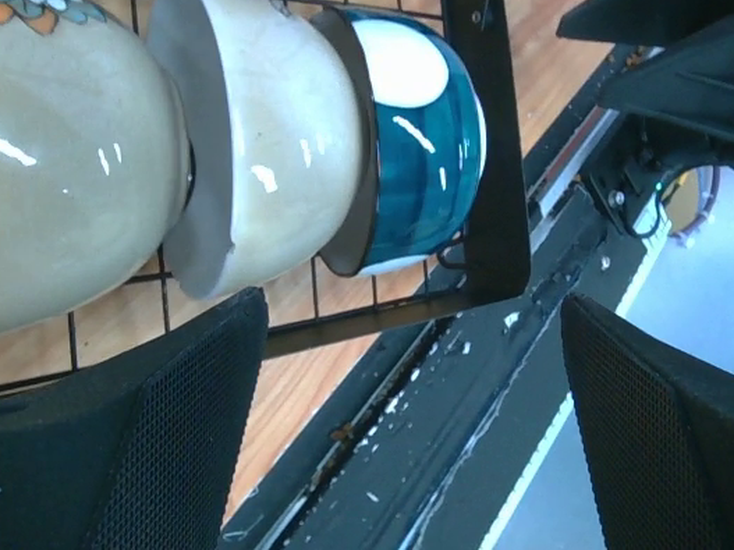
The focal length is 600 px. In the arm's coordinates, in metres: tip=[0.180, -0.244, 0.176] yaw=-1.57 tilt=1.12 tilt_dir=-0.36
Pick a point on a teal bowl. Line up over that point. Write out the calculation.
Teal bowl: pixel (408, 73)
Where the gripper would land: (200, 294)
Error right in the image ≈ 0.032 m
Error up in the image ≈ 0.081 m
Image right, in the arm's axes = (cos(yaw), sin(yaw)) = (cos(-1.57), sin(-1.57)) = (0.001, -1.000)
Image up, in the arm's axes = (-sin(yaw), cos(yaw)) = (1.000, 0.001)
Move = error right · image right + error up · image up = 0.032 · (0.001, -1.000) + 0.081 · (1.000, 0.001) = (0.081, -0.032) m
Goal = tip + move = (0.180, -0.244) + (0.081, -0.032) = (0.261, -0.276) m
Length of the move = √(0.081² + (-0.032)²) = 0.087 m
Lined up already (within 0.02 m)? 0.087 ≥ 0.02, so no
